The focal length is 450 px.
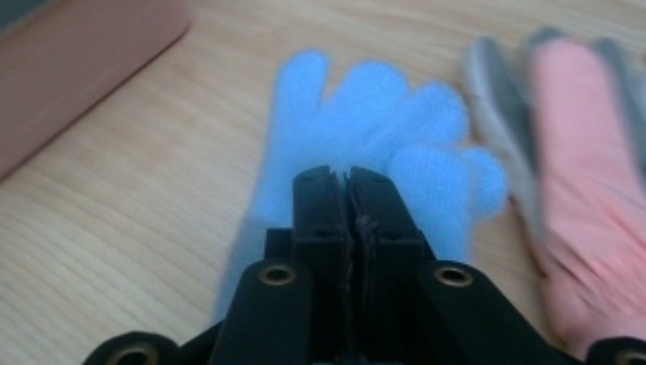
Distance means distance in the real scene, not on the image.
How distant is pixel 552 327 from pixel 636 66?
0.631 feet

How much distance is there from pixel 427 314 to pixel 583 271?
0.134m

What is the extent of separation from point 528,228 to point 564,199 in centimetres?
2.6

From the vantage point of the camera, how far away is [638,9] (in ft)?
1.064

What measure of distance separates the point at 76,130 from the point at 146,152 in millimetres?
49

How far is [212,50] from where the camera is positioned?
297 millimetres

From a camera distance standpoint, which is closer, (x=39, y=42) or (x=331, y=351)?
(x=331, y=351)

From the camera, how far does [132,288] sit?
19.9 centimetres

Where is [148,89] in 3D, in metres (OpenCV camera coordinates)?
(-0.110, -0.059, 0.275)

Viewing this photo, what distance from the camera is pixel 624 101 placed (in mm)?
230

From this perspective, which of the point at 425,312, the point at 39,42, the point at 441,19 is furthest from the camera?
the point at 441,19

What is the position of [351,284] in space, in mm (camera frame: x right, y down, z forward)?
(5, 19, 82)

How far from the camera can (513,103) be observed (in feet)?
0.758

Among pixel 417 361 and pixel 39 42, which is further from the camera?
pixel 39 42

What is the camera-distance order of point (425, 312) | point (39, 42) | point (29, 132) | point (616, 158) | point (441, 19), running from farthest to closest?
1. point (441, 19)
2. point (29, 132)
3. point (39, 42)
4. point (616, 158)
5. point (425, 312)

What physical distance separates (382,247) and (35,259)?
200 mm

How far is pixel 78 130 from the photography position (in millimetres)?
254

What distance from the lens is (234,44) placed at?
11.83 inches

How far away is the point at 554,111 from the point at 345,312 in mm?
157

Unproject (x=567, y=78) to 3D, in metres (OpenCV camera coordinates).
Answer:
(0.105, -0.045, 0.198)

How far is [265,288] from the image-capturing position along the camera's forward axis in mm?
68

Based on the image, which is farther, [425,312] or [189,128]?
[189,128]

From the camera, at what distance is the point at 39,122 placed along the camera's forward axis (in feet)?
0.767
